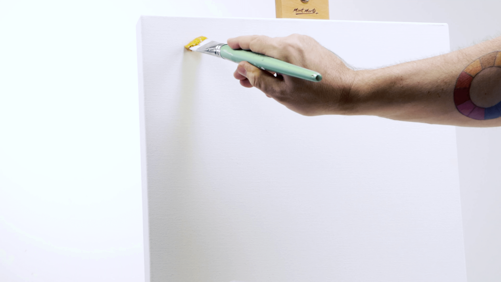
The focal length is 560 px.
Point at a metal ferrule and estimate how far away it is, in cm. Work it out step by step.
Position in the image: (211, 48)
Edge pixels: (196, 49), (225, 44)
Size in pixels = √((225 − 196)² + (49 − 44)²) = 29 px
Actual size ≈ 3.7 cm
Depth = focal length × actual size ÷ size in pixels = 560 × 3.7 ÷ 29 = 71.4 cm
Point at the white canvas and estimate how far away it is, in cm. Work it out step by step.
Position in the image: (290, 167)
Edge pixels: (143, 124), (458, 214)
Size in pixels = √((458 − 143)² + (214 − 124)²) = 328 px
Actual size ≈ 47.1 cm
Depth = focal length × actual size ÷ size in pixels = 560 × 47.1 ÷ 328 = 80.4 cm
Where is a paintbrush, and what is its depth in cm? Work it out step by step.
Position in the image: (250, 58)
Edge pixels: (188, 43), (320, 78)
Size in pixels = √((320 − 188)² + (78 − 43)²) = 137 px
Actual size ≈ 16.0 cm
Depth = focal length × actual size ÷ size in pixels = 560 × 16.0 ÷ 137 = 65.4 cm
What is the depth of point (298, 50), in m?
0.652
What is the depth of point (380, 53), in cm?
86.9
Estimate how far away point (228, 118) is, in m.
0.793
